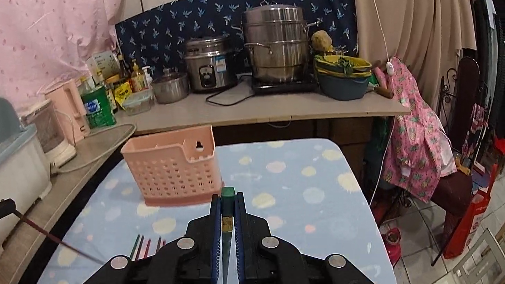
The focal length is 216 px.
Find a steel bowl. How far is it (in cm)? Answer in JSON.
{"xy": [171, 86], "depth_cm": 94.1}
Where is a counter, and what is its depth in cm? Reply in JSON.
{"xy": [245, 112], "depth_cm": 74.6}
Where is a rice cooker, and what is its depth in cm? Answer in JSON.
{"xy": [210, 65], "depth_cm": 91.3}
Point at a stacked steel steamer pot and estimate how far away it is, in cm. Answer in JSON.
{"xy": [276, 43], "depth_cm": 73.9}
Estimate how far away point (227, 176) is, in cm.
50.7
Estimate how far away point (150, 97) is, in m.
0.92
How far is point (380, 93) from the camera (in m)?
0.75
